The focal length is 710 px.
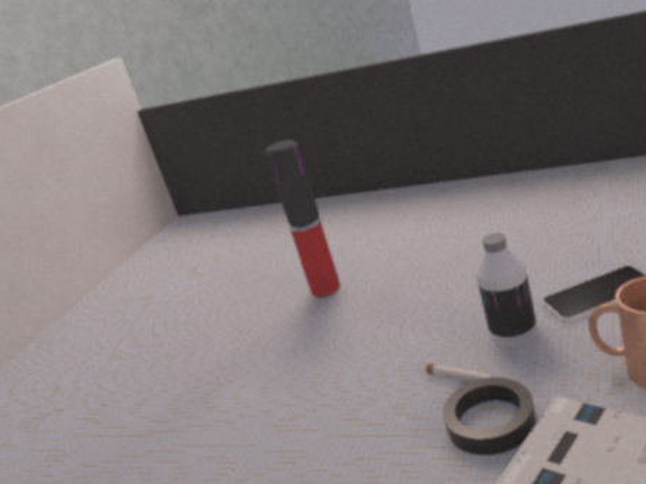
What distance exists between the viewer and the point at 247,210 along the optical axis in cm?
172.3

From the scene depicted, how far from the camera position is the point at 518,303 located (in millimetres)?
910

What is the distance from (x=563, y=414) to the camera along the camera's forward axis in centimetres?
76.8

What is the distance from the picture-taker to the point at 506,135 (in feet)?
4.70

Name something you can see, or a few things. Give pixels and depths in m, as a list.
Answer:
- can [316,259]: 1.181 m

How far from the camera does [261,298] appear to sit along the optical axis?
4.205 ft

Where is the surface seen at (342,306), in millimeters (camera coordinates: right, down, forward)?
(32, 104, 1169)

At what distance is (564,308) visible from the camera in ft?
3.16

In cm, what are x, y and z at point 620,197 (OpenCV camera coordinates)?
(52.8, -7.8, 122.6)

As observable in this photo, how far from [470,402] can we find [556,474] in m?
0.17

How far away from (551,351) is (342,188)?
808 mm

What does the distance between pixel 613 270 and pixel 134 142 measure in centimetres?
113.8

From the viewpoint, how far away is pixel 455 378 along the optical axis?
90.5 centimetres

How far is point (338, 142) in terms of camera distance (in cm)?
157.4
